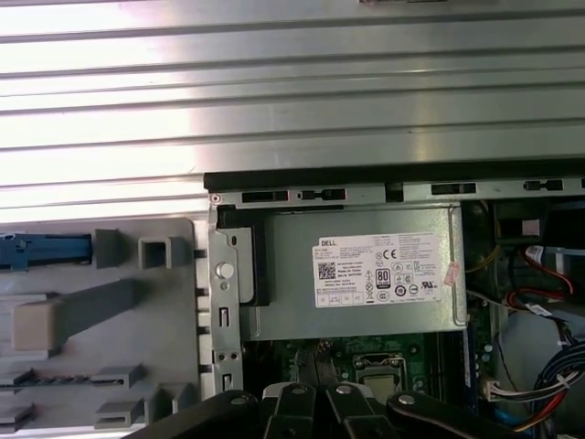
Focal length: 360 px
Is the motherboard at (416, 358) closer to the image's right edge than to its left edge?
Yes
If I flick the fixture at (115, 374) sideways toward whichever left-or-right border of the image is farthest, does it go right or left?
Right
